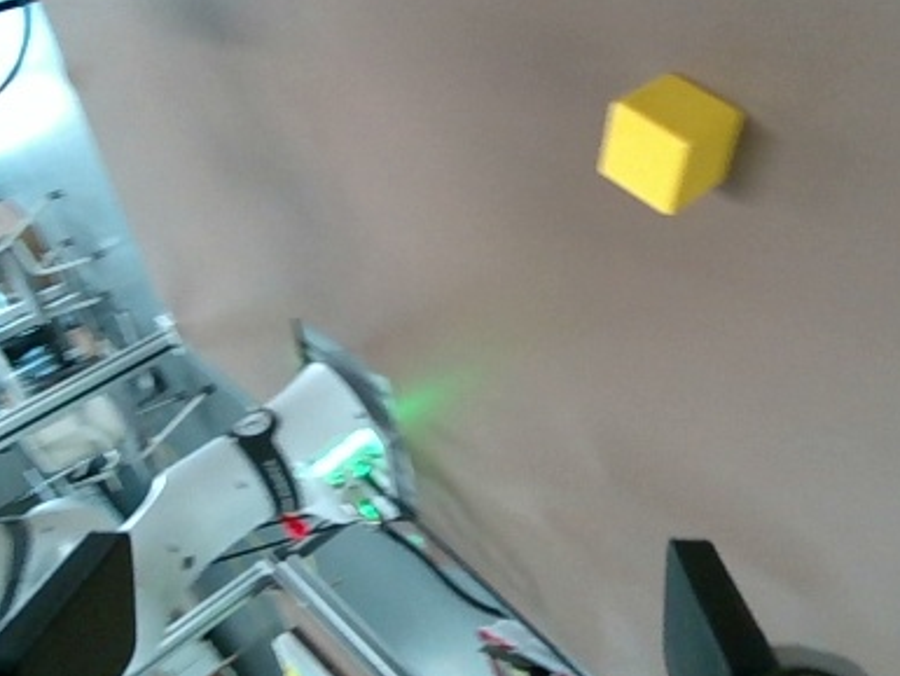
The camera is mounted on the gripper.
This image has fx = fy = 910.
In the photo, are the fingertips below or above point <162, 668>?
above
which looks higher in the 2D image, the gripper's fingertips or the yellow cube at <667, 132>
the yellow cube at <667, 132>
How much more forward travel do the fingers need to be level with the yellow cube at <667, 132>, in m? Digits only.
0.305
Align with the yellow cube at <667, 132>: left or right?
right
